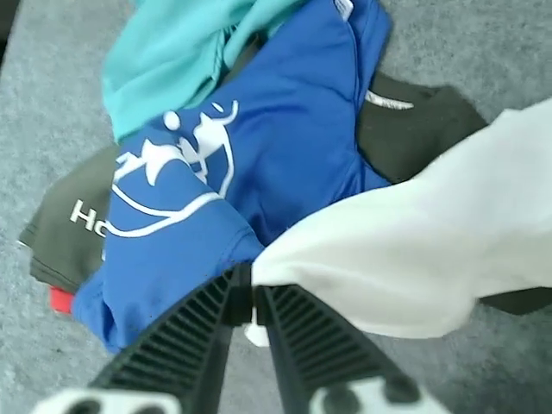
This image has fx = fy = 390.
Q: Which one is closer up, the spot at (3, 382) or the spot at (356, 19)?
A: The spot at (356, 19)
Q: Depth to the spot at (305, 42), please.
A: Roughly 282 mm
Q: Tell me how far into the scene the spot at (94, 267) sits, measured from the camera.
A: Roughly 307 mm
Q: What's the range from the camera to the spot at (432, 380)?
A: Roughly 260 mm
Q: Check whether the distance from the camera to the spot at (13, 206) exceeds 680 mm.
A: No
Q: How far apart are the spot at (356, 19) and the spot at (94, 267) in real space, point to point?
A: Roughly 278 mm
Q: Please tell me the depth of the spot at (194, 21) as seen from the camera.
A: Roughly 312 mm
